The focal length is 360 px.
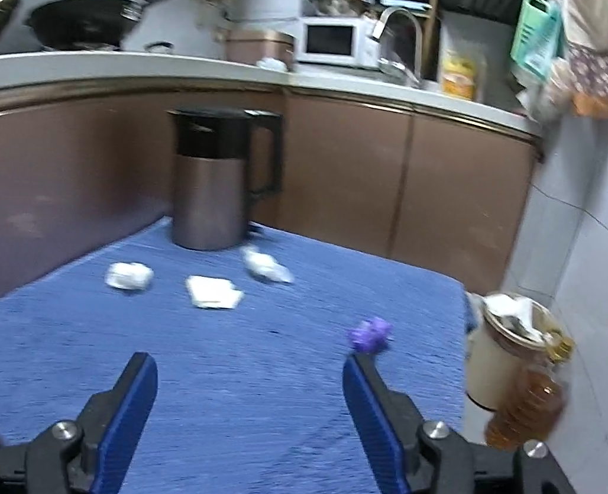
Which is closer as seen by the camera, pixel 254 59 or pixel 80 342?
pixel 80 342

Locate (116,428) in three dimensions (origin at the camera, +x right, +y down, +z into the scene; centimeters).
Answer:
(-4.3, 4.3, 6.9)

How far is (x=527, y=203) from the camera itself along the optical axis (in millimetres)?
1069

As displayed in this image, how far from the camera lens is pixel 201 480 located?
0.777 feet

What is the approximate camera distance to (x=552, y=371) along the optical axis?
2.499ft

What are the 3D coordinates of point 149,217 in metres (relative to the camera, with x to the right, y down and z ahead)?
(-0.315, -0.063, 0.699)

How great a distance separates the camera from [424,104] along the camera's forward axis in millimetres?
1085

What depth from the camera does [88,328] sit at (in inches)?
14.80

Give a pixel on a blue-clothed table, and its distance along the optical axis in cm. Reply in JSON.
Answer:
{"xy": [256, 426], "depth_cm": 29.9}

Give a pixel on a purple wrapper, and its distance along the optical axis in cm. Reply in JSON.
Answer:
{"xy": [369, 335], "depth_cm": 40.4}

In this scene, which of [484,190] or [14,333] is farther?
[484,190]

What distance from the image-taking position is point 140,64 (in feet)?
1.805

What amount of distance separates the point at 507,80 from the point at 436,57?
1.163 feet

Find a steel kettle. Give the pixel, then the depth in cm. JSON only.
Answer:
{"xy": [212, 181], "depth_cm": 58.0}

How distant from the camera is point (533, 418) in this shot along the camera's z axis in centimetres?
69.2

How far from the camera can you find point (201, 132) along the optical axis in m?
0.546

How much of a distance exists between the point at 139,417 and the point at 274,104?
1193mm

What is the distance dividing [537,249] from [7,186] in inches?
50.44

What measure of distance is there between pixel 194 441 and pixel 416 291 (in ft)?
1.374
